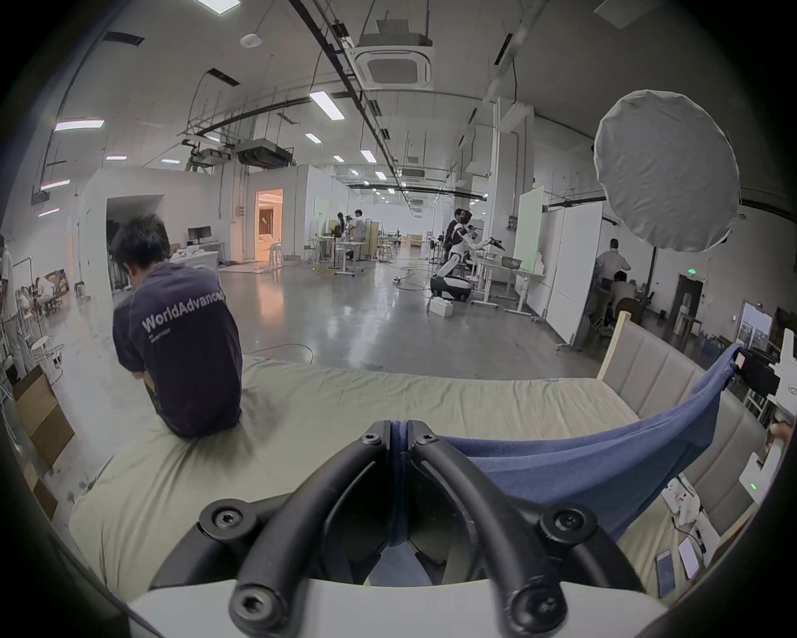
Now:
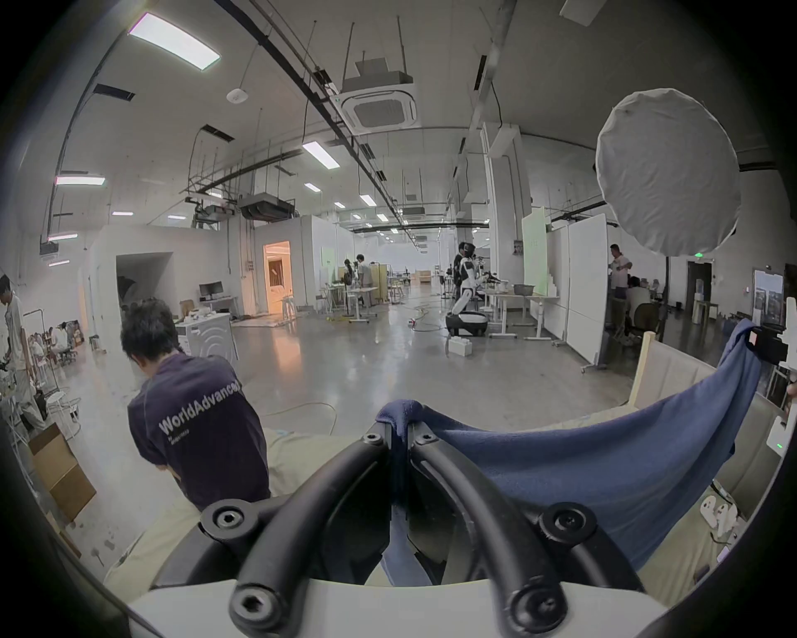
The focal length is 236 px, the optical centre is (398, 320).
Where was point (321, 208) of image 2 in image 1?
[319, 160]
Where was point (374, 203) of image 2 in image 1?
[374, 160]
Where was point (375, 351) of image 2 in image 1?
[358, 303]
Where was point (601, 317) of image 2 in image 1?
[582, 300]
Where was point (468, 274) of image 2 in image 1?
[461, 237]
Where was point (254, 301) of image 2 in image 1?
[242, 248]
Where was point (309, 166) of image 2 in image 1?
[313, 116]
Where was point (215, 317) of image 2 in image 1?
[203, 254]
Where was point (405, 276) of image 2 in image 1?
[396, 238]
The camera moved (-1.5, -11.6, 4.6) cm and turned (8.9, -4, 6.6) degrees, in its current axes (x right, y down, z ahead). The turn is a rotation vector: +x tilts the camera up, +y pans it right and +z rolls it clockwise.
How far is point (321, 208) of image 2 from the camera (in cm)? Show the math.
In image 1: (319, 160)
Lens distortion: too large to triangulate
Depth ~ 701.8 cm
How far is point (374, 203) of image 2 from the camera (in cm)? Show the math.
In image 1: (374, 160)
Lens distortion: too large to triangulate
Depth ~ 687.5 cm
